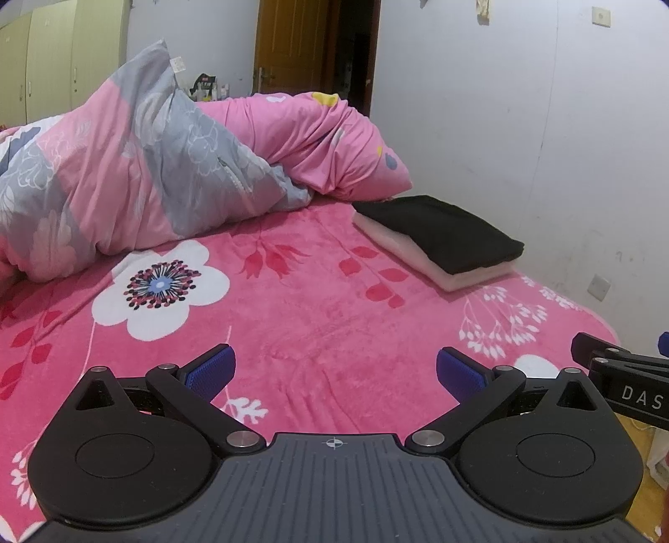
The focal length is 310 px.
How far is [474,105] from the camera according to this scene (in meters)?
1.237

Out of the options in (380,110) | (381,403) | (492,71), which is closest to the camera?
(381,403)

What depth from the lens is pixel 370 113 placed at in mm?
1946

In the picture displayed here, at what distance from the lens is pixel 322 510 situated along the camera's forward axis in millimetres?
39

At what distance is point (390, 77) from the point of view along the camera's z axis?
1.677m

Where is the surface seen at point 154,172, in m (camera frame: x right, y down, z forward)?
(-0.330, -0.184, 0.479)

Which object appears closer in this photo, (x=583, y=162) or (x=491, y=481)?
(x=491, y=481)

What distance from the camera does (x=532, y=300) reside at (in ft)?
1.581

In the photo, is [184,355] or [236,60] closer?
[184,355]

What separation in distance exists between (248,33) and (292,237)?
2.315m

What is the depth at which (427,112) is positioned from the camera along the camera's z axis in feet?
4.979

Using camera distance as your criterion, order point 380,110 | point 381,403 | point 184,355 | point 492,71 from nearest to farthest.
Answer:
point 381,403 < point 184,355 < point 492,71 < point 380,110

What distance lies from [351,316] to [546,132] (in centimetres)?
118.2

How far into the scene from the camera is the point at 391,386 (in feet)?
1.066

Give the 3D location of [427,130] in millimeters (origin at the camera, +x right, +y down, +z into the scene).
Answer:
(512, -792, 1552)

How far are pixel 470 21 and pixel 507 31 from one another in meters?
0.236

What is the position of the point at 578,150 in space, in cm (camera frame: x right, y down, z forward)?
(93.9, -47.7, 86.6)

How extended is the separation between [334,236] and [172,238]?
1.076 ft

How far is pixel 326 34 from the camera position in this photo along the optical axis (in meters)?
2.173

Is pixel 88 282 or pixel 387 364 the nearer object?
pixel 387 364

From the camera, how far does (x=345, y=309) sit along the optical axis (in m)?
0.446

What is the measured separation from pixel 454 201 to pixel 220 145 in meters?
1.306

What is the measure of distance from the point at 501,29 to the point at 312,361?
1.547 m
